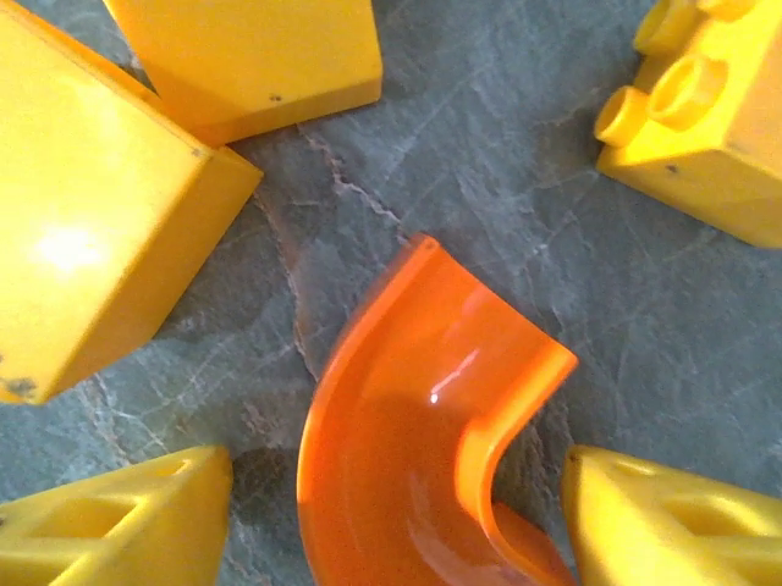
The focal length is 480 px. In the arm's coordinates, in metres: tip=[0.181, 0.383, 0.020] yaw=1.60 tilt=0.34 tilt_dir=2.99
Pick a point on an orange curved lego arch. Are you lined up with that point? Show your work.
Orange curved lego arch: pixel (428, 452)
Where the gripper would land: (397, 468)
Gap right in the picture: about 0.004 m
Gap up in the picture: about 0.009 m
Picture right, in the arm's axes = (cos(yaw), sin(yaw)) = (cos(1.60), sin(1.60)) = (-0.029, 1.000)
Picture up, in the arm's axes = (-sin(yaw), cos(yaw)) = (-1.000, -0.029)
Move = gap right * picture right + gap up * picture up = 0.004 * (-0.029, 1.000) + 0.009 * (-1.000, -0.029) = (-0.009, 0.004) m
Target = tip + move = (0.181, 0.383) + (-0.009, 0.004) = (0.172, 0.387) m
Distance to move = sqrt((-0.009)^2 + 0.004^2) = 0.010 m
Lined up (within 0.02 m)? 0.010 < 0.02, so yes
